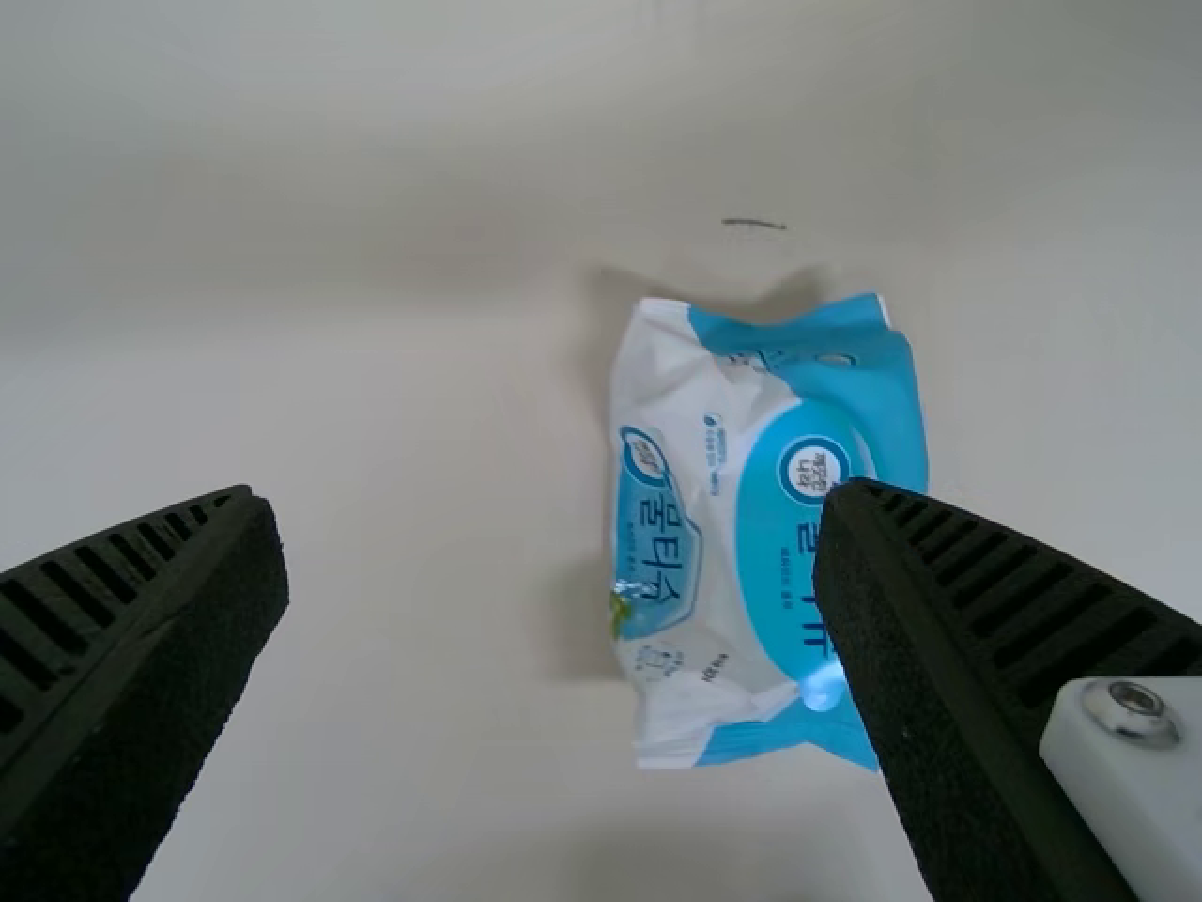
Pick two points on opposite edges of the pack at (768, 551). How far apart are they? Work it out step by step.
Physical span ~ 13.0 cm
Endpoints: (766, 323), (771, 749)
Apparent span = sqrt((771 - 766)**2 + (749 - 323)**2) = 426 px
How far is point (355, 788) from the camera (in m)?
0.230
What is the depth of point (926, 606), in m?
0.087
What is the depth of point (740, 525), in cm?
20.0
